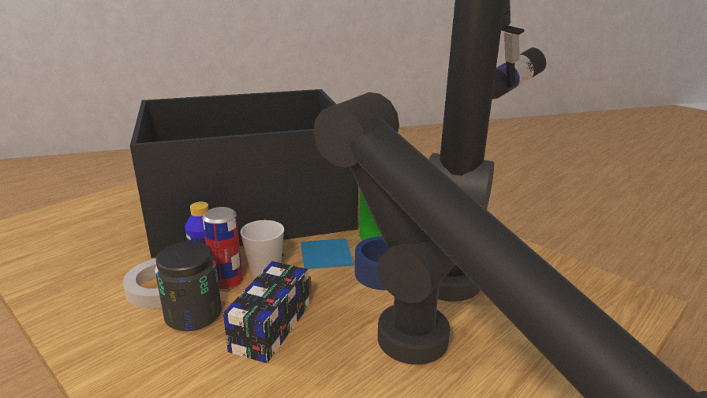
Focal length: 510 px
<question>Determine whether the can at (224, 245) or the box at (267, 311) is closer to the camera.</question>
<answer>box</answer>
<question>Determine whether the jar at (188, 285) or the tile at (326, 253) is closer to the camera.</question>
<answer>jar</answer>
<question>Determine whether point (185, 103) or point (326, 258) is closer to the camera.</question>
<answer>point (326, 258)</answer>
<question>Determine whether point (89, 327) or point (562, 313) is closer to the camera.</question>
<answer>point (562, 313)</answer>
